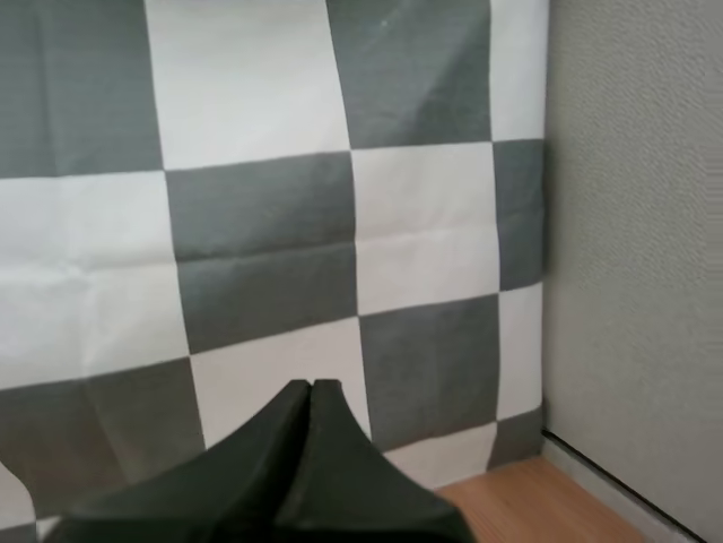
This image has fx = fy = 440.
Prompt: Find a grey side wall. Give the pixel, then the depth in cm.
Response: [632, 225], 40.7 cm

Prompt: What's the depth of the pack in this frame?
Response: I'd need a view that shows the pack, and this one doesn't.

